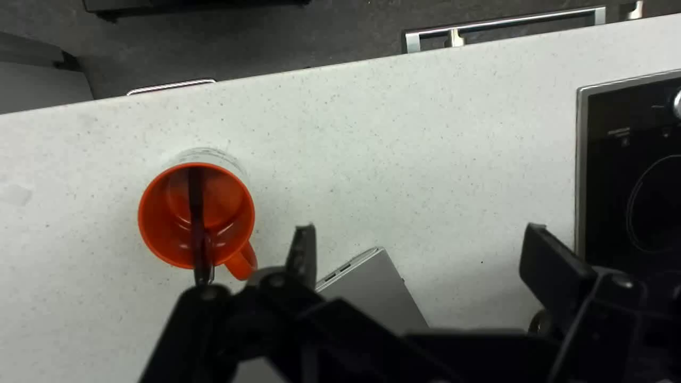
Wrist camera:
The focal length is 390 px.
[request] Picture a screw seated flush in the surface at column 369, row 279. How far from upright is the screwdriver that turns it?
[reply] 3°
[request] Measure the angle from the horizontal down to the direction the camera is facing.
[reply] 70°
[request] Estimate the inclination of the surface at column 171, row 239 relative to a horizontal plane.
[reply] 87°
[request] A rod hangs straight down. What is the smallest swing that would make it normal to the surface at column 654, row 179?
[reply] 1°
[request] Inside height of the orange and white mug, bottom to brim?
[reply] 9.0 cm
